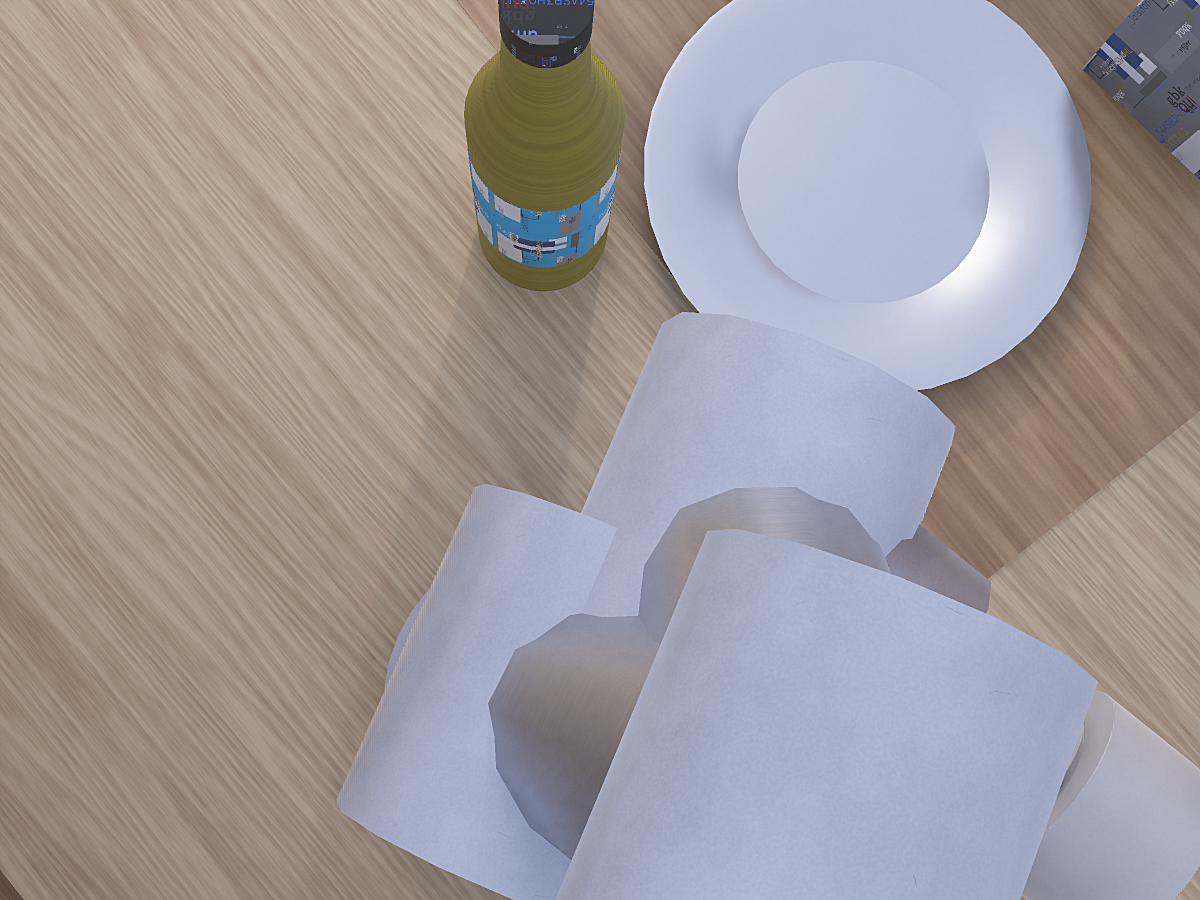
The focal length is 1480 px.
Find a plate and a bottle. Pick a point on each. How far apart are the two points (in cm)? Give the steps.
Plate: pixel (871, 178), depth ~ 69.4 cm
Bottle: pixel (544, 145), depth ~ 52.4 cm
Offset across the image ~ 14.8 cm
Depth offset = 69.4 - 52.4 = 17.0 cm
Straight-line distance = sqrt(offset across the image**2 + depth offset**2) = sqrt(14.8**2 + 17.0**2) = 22.5 cm
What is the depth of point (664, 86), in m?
0.69
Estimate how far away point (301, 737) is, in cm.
64.7
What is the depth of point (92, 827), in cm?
63.7
